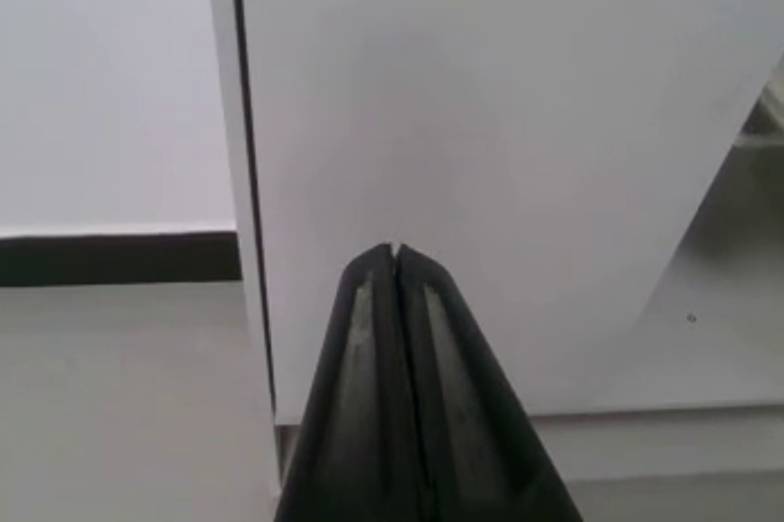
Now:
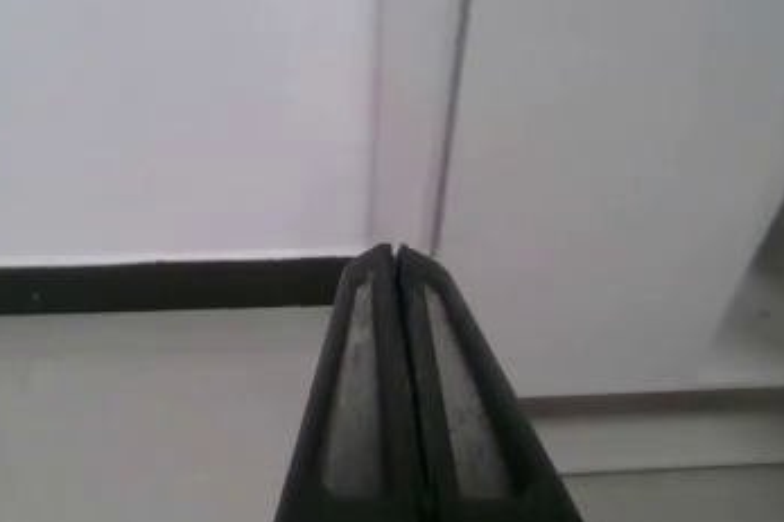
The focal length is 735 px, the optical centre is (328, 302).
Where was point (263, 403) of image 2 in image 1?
[133, 398]
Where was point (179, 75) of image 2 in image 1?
[3, 27]
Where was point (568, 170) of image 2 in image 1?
[401, 181]
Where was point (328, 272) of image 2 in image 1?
[213, 249]
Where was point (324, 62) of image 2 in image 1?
[175, 11]
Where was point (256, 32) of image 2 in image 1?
out of view
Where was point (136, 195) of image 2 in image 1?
out of view
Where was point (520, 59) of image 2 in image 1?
[308, 47]
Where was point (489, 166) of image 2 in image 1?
[295, 177]
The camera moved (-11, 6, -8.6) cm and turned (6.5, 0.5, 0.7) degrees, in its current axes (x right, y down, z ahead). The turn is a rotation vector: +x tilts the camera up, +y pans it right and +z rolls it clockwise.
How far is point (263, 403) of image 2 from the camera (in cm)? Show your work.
In image 1: (133, 398)
Lens distortion: small
With the camera's turn undone = (133, 398) rotated by (-6.5, -0.5, -0.7) degrees = (123, 487)
Disparity in x = 123 − 263 = -140 px
Pixels from centre = 123 − 328 = -205 px
Depth = (focal length × move right − pixels from centre × move ahead) / disparity = (735 × (-11) − (-205) × (-8.6)) / (-140) = (-8085 − 1763) / (-140) = -9848 / (-140) = 70.3 cm
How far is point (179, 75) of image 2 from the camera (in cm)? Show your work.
In image 1: (3, 27)
Lens distortion: small
With the camera's turn undone = (3, 27) rotated by (-6.5, -0.5, -0.7) degrees = (4, 122)
Disparity in x = 4 − 179 = -175 px
Pixels from centre = 4 − 328 = -324 px
Depth = (focal length × move right − pixels from centre × move ahead) / disparity = (735 × (-11) − (-324) × (-8.6)) / (-175) = (-8085 − 2786.4) / (-175) = -10871.4 / (-175) = 62.1 cm
